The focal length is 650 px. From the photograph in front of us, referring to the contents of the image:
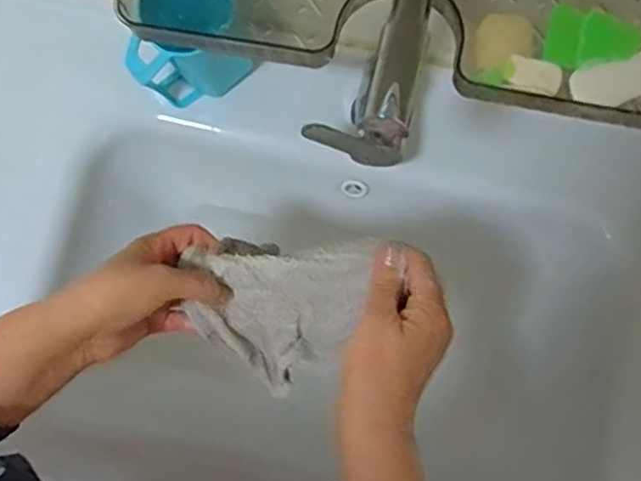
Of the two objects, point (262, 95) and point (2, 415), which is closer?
point (2, 415)

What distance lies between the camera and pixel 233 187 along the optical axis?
665 millimetres

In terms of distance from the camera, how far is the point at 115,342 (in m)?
0.41

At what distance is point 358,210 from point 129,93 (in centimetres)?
25.4

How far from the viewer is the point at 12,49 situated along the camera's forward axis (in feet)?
2.05

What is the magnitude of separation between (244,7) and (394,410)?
1.126 feet

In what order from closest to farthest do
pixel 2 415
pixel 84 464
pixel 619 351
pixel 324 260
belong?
pixel 2 415
pixel 324 260
pixel 84 464
pixel 619 351

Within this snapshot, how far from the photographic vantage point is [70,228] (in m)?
0.64

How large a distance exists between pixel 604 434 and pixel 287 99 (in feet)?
1.43

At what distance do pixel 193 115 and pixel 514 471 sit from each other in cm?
46.7

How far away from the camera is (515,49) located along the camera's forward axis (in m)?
0.51

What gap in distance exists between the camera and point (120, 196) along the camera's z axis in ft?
2.12

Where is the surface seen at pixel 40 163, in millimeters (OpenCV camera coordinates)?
(-272, -74, 619)

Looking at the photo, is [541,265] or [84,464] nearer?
[84,464]

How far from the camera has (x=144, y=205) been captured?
654 mm

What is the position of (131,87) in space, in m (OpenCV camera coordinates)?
(-0.183, -0.146, 0.624)

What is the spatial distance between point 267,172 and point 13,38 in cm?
27.6

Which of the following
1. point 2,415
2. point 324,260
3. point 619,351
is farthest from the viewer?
point 619,351

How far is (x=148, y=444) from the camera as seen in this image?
546 mm

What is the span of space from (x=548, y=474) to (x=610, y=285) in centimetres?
19.3

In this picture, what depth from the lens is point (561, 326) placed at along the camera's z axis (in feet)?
2.15

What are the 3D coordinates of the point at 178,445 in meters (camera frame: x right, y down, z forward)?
(-0.126, 0.181, 0.551)
